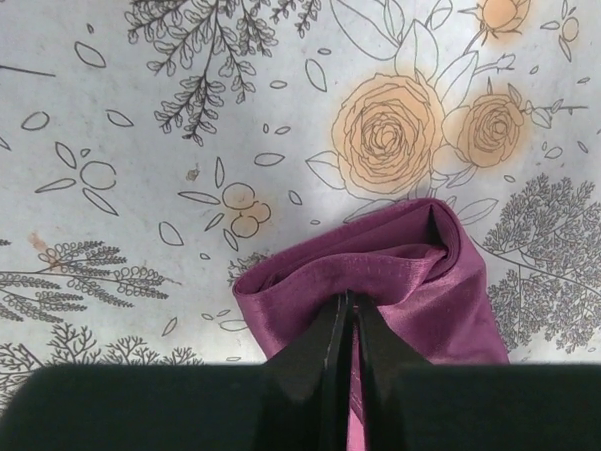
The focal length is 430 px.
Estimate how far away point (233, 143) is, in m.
0.12
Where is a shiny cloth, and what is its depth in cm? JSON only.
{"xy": [401, 257], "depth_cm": 14.7}
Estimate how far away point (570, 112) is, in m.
0.16
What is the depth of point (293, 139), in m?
0.13
